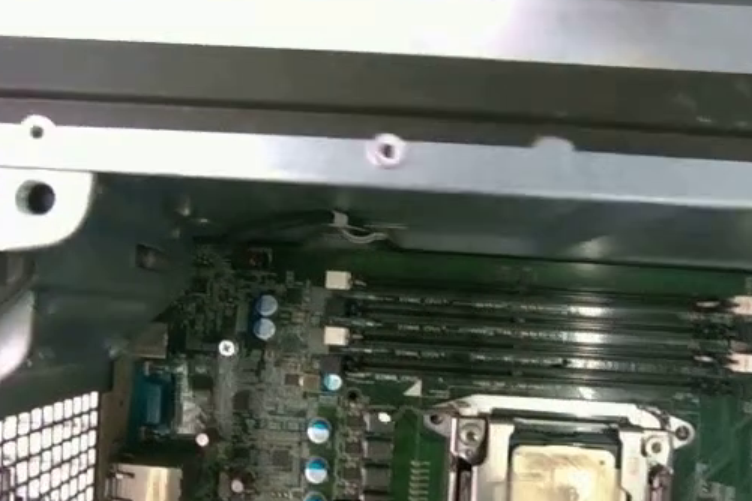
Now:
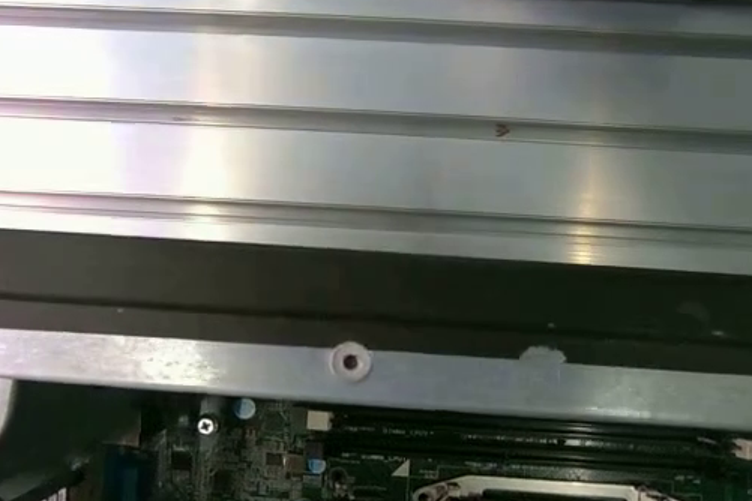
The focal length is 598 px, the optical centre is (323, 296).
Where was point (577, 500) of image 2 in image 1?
[580, 417]
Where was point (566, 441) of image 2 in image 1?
[570, 362]
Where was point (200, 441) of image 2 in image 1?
[220, 364]
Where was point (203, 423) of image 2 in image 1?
[224, 345]
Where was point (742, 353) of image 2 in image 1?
[726, 142]
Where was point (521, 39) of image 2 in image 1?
out of view
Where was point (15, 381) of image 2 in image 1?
[95, 174]
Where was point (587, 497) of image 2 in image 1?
[591, 415]
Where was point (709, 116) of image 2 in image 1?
[706, 60]
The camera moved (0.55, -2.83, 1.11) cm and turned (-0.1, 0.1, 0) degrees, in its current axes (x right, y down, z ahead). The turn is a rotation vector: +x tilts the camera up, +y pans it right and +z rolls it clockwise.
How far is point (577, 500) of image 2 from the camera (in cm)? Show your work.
Match in image 1: (580, 417)
Lens distortion: small
Corrected for the turn = (580, 417) rotated by (0.1, -0.1, 0) degrees = (579, 416)
Disparity in y = 416 - 500 = -84 px
Pixels from centre = 416 - 296 = 120 px
Depth = (focal length * move down - pixels from centre * move ahead) / disparity = (598 * (-2.83) - 120 * 1.11) / (-84) = (-1692.34 - 133.2) / (-84) = -1825.54 / (-84) = 21.7 cm
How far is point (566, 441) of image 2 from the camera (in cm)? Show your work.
Match in image 1: (570, 362)
Lens distortion: small
Corrected for the turn = (570, 362) rotated by (0.1, -0.1, 0) degrees = (569, 361)
Disparity in y = 361 - 441 = -80 px
Pixels from centre = 361 - 296 = 65 px
Depth = (focal length * move down - pixels from centre * move ahead) / disparity = (598 * (-2.83) - 65 * 1.11) / (-80) = (-1692.34 - 72.15) / (-80) = -1764.49 / (-80) = 22.1 cm
